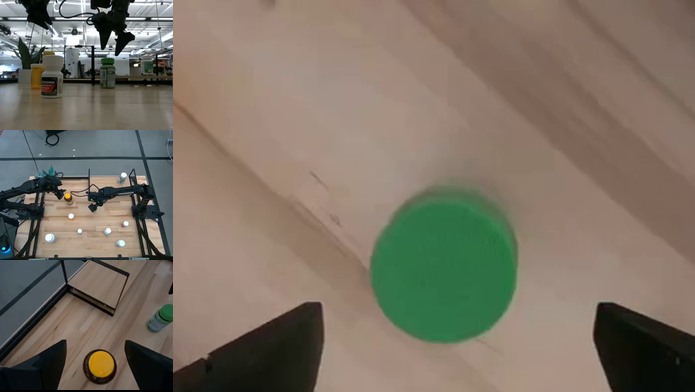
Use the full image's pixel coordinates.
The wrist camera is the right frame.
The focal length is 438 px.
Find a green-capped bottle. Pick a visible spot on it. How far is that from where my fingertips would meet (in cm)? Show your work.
Where the fingertips would meet: at (466, 318), depth: about 10.9 cm
Green-capped bottle: at (443, 266), depth: about 12.9 cm
Forward = object depth - fingertip depth = 12.9 - 10.9 = 2.0 cm
Right of the fingertips: about -0.5 cm
Down from the fingertips: about -1.2 cm
Distance = sqrt(forward^2 + right^2 + down^2) = sqrt(2.0^2 + (-0.5)^2 + (-1.2)^2) = 2.4 cm
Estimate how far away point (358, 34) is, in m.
0.214
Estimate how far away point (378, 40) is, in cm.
21.3
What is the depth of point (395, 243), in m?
0.130
